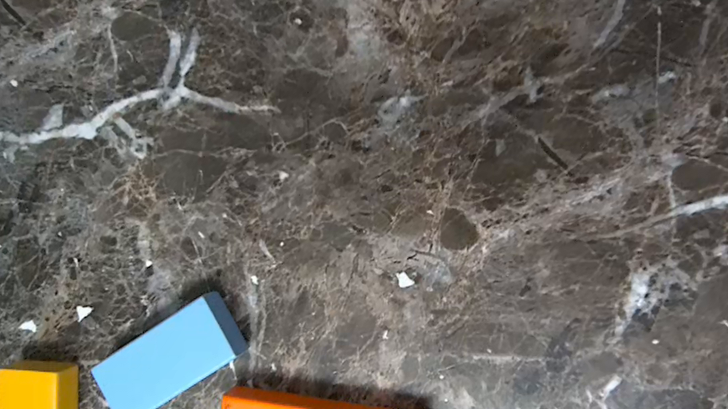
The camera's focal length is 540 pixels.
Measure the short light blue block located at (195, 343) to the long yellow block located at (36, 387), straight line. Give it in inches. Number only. 3.0
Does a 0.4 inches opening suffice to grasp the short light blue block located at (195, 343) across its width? No
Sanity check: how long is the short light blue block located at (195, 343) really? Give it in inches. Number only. 2.5
